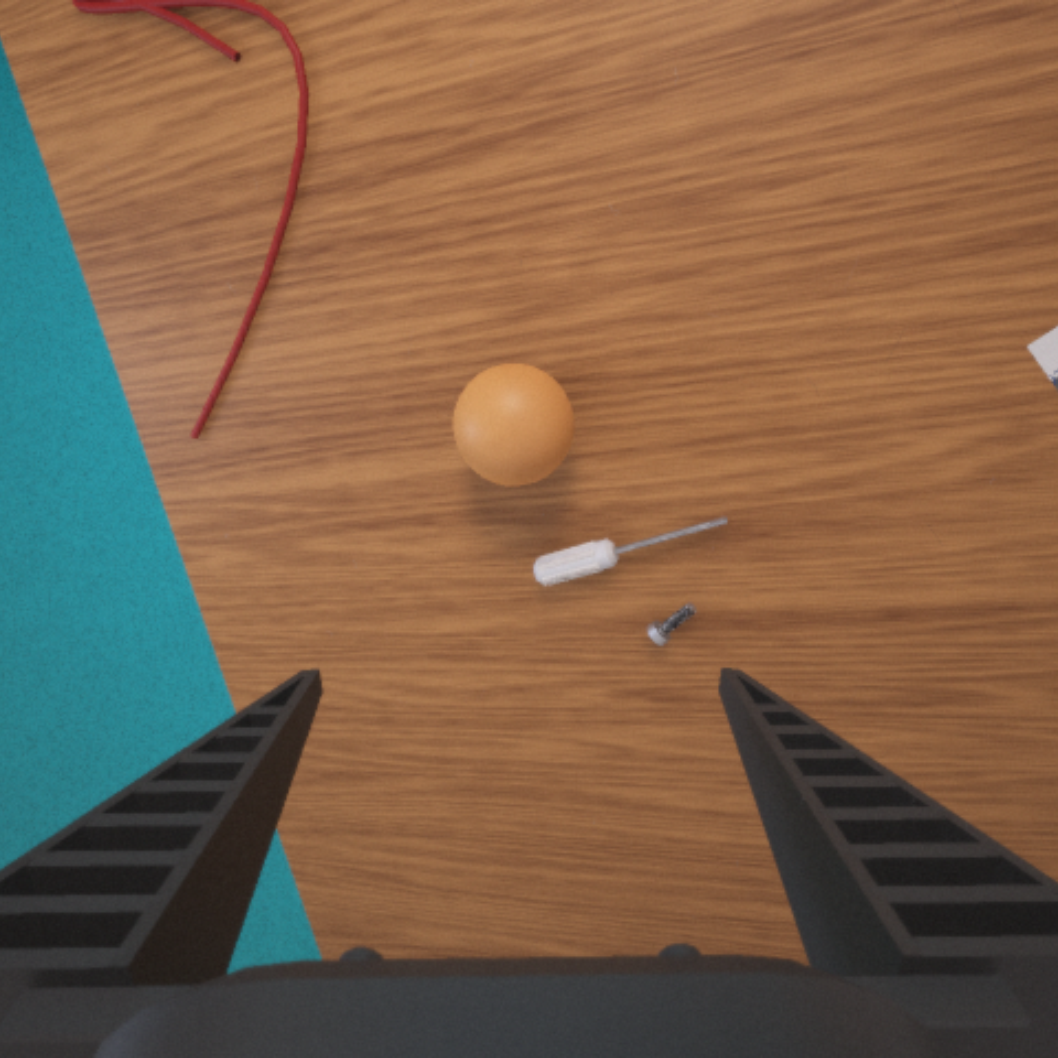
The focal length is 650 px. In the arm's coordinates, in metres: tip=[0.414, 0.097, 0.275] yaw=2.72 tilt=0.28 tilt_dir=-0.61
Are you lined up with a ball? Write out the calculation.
Ball: at (514, 424)
Spot straight below the gripper: (641, 441)
Offset right in the picture ≈ -0.057 m
Offset up in the picture ≈ 0.018 m
Picture right, in the arm's axes = (cos(yaw), sin(yaw)) = (cos(2.72), sin(2.72)) = (-0.912, 0.409)
Picture up, in the arm's axes = (-sin(yaw), cos(yaw)) = (-0.409, -0.912)
Move = offset right × picture right + offset up × picture up = -0.057 × (-0.912, 0.409) + 0.018 × (-0.409, -0.912) = (0.045, -0.040) m
New position = tip + move = (0.414, 0.097) + (0.045, -0.040) = (0.459, 0.057) m
Distance to move = √(0.045² + (-0.040)²) = 0.060 m
Lined up (within 0.02 m)? 0.060 ≥ 0.02, so no
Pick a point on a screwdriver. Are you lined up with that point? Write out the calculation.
Screwdriver: at (600, 556)
Spot straight below the gripper: (641, 441)
Offset right in the picture ≈ -0.018 m
Offset up in the picture ≈ -0.068 m
Picture right, in the arm's axes = (cos(yaw), sin(yaw)) = (cos(2.72), sin(2.72)) = (-0.912, 0.409)
Picture up, in the arm's axes = (-sin(yaw), cos(yaw)) = (-0.409, -0.912)
Move = offset right × picture right + offset up × picture up = -0.018 × (-0.912, 0.409) + (-0.068) × (-0.409, -0.912) = (0.044, 0.055) m
New position = tip + move = (0.414, 0.097) + (0.044, 0.055) = (0.458, 0.152) m
Distance to move = √(0.044² + 0.055²) = 0.070 m
Lined up (within 0.02 m)? 0.070 ≥ 0.02, so no
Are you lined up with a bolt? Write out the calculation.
Bolt: at (675, 620)
Spot straight below the gripper: (641, 441)
Offset right in the picture ≈ 0.030 m
Offset up in the picture ≈ -0.108 m
Picture right, in the arm's axes = (cos(yaw), sin(yaw)) = (cos(2.72), sin(2.72)) = (-0.912, 0.409)
Picture up, in the arm's axes = (-sin(yaw), cos(yaw)) = (-0.409, -0.912)
Move = offset right × picture right + offset up × picture up = 0.030 × (-0.912, 0.409) + (-0.108) × (-0.409, -0.912) = (0.017, 0.111) m
New position = tip + move = (0.414, 0.097) + (0.017, 0.111) = (0.431, 0.208) m
Distance to move = √(0.017² + 0.111²) = 0.112 m
Lined up (within 0.02 m)? 0.112 ≥ 0.02, so no
